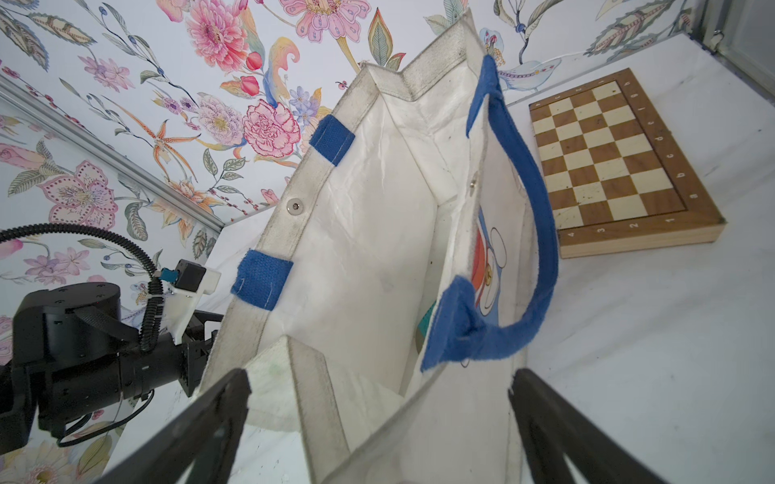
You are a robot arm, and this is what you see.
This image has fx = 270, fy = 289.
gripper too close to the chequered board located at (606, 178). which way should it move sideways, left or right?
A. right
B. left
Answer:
B
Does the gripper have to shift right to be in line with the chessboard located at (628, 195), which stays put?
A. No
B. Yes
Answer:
B
